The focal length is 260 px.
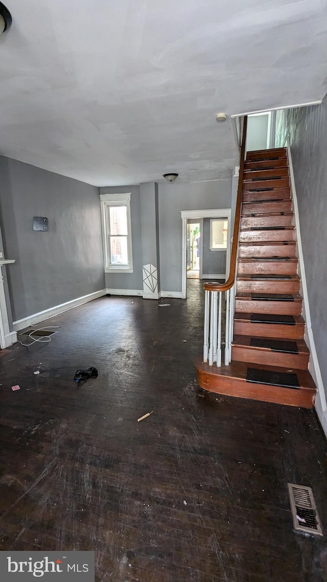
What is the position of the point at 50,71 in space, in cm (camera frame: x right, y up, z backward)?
(-82, 160, -191)

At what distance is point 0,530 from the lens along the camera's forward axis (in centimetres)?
133

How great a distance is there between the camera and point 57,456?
179 centimetres

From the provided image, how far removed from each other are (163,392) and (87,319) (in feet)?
9.15

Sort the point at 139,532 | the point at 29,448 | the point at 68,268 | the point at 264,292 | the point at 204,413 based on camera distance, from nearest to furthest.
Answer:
the point at 139,532 < the point at 29,448 < the point at 204,413 < the point at 264,292 < the point at 68,268

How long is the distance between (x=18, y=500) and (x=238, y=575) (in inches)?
47.2

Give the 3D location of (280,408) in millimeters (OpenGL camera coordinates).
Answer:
(993, -997, -2227)

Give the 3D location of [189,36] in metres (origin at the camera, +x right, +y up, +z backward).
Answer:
(0.16, 1.55, -1.60)

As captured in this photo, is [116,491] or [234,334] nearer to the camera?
[116,491]

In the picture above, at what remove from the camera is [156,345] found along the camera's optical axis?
3607mm

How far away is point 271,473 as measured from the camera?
5.31 feet

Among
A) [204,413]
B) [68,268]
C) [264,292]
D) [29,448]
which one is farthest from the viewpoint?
[68,268]

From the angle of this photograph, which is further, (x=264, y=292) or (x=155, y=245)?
(x=155, y=245)

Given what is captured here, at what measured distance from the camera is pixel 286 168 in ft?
13.9

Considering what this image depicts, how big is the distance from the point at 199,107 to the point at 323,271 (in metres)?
1.90

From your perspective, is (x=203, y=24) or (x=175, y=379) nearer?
(x=203, y=24)

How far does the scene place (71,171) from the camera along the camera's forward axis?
4.81m

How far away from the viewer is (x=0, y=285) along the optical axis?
11.9ft

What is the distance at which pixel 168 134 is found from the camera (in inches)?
123

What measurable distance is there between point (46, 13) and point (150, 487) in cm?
274

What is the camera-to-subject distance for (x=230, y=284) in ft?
7.79

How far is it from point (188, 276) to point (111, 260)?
3595 mm

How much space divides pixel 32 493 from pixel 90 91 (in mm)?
2913
